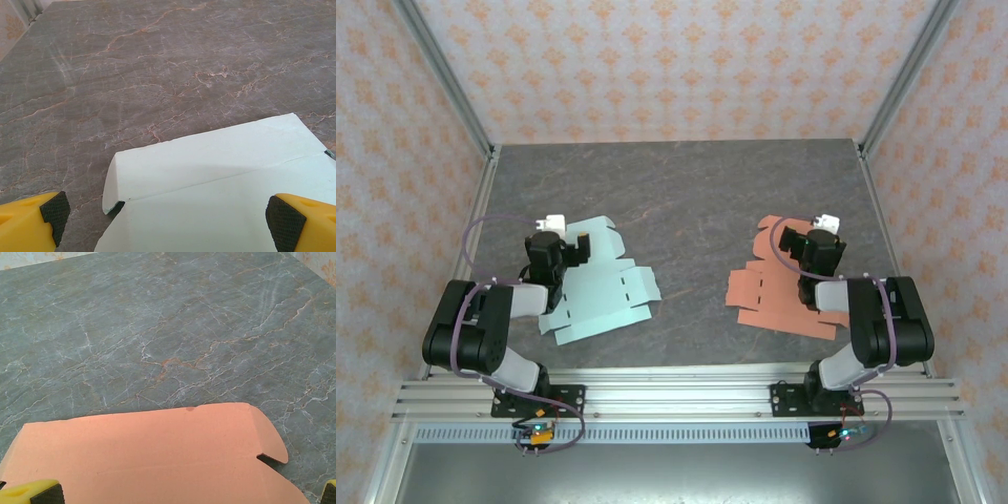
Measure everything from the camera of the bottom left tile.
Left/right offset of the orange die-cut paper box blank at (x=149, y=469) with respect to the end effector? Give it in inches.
1.0 to the left

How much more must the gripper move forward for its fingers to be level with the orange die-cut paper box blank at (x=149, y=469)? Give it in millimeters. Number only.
48

